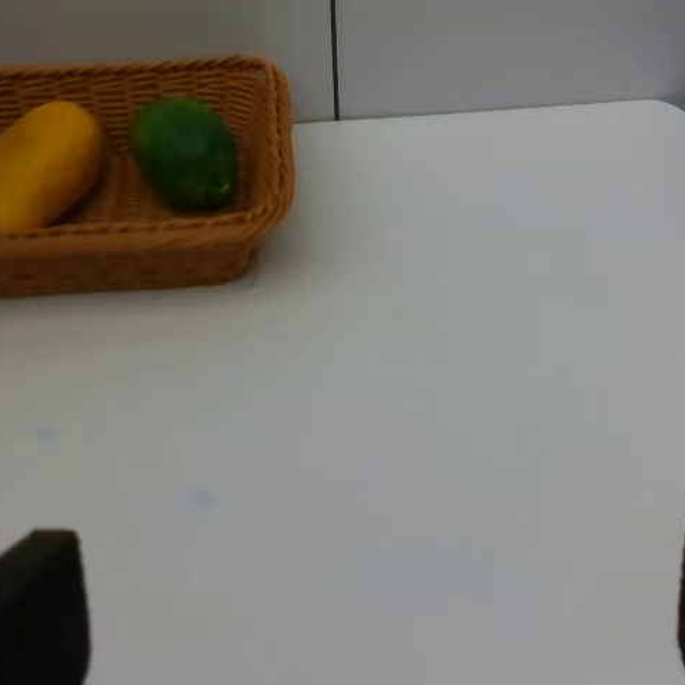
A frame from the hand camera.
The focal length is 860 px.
Would the hand remain short of the tan basket seen at 120,241 following a 22 centimetres forward move along its axis?
=> Yes
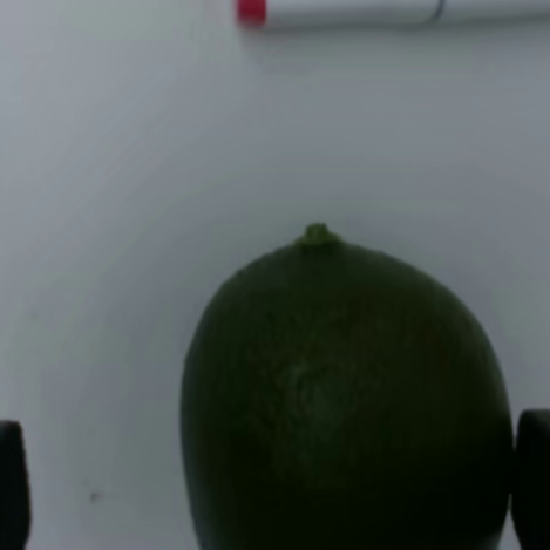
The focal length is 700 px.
Would the hand remain short of the white marker seen at 269,7 following a 2 centimetres forward move along its axis?
=> Yes
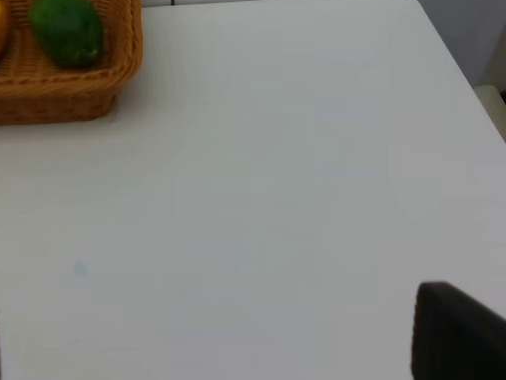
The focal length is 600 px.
Would the hand remain short of the tan basket seen at 21,90 following a 20 centimetres forward move along its axis?
=> Yes
